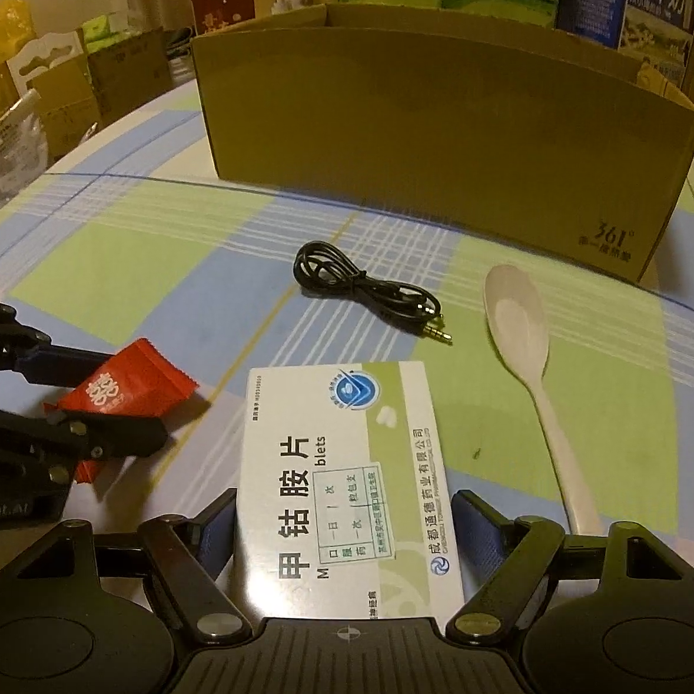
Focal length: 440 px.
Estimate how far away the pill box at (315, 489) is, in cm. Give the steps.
Actual size ≈ 6.0 cm
Edge pixels: (239, 486), (448, 496)
Apparent size = √((448 - 239)² + (496 - 486)²) = 209 px
Distance from the camera = focal length · actual size / apparent size = 440 · 6.0 / 209 = 12.6 cm
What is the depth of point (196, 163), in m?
0.36
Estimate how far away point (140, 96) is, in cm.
101.5
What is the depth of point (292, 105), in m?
0.25
